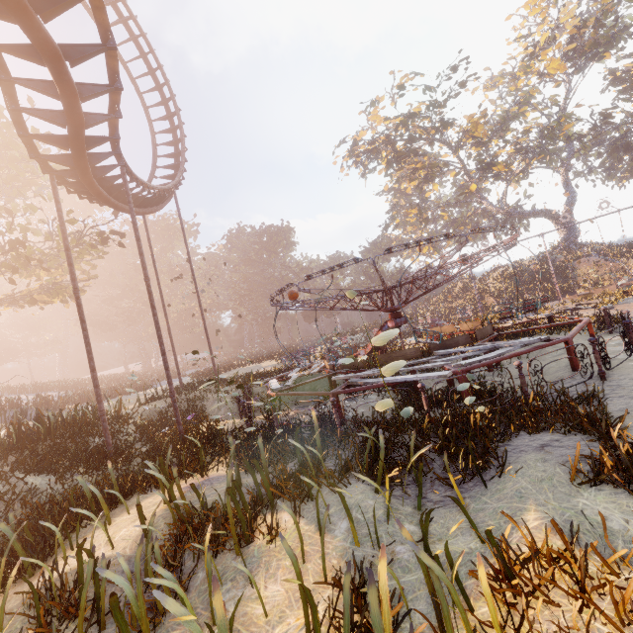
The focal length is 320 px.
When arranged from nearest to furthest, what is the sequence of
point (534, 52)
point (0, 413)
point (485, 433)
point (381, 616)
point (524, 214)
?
point (381, 616)
point (485, 433)
point (0, 413)
point (524, 214)
point (534, 52)

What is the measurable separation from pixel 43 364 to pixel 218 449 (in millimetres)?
84850

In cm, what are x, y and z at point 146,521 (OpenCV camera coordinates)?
(-300, 363, 559)

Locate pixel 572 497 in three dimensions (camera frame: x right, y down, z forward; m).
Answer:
(2.91, 2.07, 3.60)

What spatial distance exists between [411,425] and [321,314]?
160ft

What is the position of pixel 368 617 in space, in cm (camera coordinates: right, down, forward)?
(47, 270, 284)

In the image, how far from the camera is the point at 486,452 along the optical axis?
4.91m

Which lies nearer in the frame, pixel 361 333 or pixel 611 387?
pixel 611 387

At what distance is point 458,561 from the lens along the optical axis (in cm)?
259

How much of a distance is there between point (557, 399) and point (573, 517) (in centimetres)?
358

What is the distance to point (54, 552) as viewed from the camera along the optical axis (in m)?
5.45

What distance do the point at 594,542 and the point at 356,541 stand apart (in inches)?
91.9

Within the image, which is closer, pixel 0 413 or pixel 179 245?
pixel 0 413

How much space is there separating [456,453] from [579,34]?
5042 centimetres

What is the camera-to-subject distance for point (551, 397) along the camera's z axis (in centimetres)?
668

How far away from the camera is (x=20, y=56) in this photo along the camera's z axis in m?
6.08

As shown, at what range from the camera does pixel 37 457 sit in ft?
30.4

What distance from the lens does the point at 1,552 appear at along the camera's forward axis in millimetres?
6125

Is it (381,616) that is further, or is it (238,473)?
(238,473)

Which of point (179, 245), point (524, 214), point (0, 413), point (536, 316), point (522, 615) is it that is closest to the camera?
point (522, 615)

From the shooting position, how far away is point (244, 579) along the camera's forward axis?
3.67 meters

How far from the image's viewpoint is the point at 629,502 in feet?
10.8

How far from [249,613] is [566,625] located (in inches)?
108
